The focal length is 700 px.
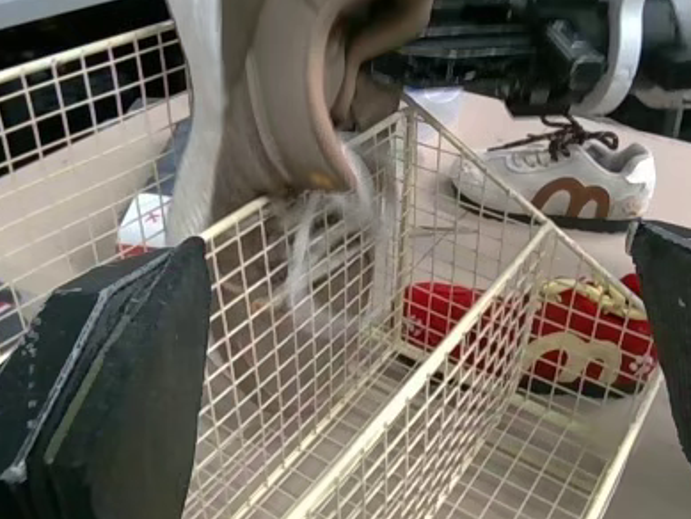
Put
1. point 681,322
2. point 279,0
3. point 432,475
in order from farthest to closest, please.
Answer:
point 432,475 > point 279,0 > point 681,322

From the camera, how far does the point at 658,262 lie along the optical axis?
0.095 m

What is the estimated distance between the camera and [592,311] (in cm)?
38.6

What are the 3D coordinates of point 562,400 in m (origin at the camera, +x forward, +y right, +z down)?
(0.401, 0.123, 0.079)

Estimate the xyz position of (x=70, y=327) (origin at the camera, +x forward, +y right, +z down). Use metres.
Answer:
(0.068, -0.027, 0.006)

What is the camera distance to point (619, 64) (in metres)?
0.275

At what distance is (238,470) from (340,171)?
0.181m

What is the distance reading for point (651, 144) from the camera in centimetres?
67.4

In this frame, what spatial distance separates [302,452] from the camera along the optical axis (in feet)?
1.188

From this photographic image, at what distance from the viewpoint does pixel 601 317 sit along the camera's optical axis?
386 millimetres

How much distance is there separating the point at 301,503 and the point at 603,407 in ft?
0.866

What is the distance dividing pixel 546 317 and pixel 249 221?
205 millimetres

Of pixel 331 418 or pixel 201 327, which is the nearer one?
pixel 201 327

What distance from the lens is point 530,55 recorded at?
0.916ft

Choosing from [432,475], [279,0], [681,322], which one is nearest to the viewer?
[681,322]

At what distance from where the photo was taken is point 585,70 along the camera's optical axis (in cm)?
27.1

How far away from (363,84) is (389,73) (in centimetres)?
1.1

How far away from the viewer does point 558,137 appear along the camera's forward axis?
54.1 cm

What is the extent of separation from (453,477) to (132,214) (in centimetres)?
30.2

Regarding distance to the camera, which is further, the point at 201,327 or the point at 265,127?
the point at 265,127

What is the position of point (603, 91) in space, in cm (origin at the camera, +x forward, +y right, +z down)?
(28.2, 10.6, -7.0)

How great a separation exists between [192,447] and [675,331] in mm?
64

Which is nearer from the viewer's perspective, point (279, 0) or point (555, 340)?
point (279, 0)
